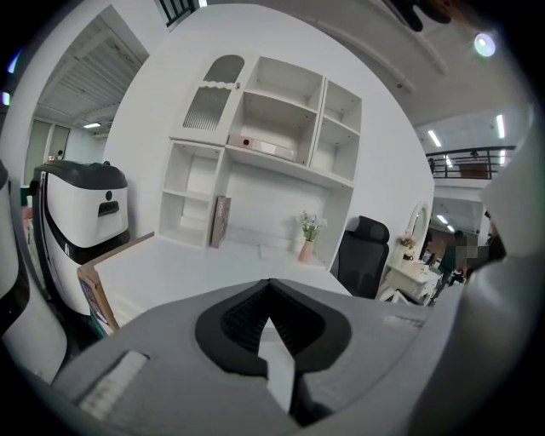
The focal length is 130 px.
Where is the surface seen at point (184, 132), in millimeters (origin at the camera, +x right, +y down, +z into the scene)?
(-412, -397, 471)

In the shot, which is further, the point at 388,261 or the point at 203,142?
the point at 388,261

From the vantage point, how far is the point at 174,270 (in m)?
0.383

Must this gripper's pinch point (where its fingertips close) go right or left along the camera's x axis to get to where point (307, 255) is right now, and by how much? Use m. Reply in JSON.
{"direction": "right", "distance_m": 0.206}

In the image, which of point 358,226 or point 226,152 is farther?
point 358,226

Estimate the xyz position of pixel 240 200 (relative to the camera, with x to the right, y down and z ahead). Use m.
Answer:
(-0.204, -0.104, 0.817)

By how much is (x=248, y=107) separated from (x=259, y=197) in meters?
0.567

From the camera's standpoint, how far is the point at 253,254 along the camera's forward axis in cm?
70.9

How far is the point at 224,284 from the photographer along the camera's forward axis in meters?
0.406

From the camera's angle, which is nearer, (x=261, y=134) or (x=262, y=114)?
(x=262, y=114)

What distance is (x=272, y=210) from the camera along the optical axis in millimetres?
857

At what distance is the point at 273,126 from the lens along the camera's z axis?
0.755 m

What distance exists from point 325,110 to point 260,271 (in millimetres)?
1187

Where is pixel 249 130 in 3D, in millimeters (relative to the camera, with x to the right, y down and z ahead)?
(-144, -563, 743)

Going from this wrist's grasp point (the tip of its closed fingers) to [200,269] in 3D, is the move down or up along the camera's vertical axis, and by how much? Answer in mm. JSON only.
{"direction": "down", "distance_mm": 155}

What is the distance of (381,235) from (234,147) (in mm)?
1209

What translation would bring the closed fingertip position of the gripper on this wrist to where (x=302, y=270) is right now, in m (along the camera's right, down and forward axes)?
(0.158, 0.239, 0.546)

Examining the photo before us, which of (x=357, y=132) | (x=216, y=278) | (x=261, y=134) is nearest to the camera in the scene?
(x=216, y=278)

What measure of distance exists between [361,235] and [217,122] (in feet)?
3.852

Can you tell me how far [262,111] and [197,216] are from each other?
783 millimetres

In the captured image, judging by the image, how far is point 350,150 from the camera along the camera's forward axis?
0.680m

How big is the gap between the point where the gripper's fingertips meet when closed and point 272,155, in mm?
563

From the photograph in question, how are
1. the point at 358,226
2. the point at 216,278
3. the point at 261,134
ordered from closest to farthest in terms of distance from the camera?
the point at 216,278 < the point at 261,134 < the point at 358,226

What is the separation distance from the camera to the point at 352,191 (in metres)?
0.653

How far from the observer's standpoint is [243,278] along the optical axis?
472 mm

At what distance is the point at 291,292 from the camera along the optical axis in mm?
82

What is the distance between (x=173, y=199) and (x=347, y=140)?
44.36 inches
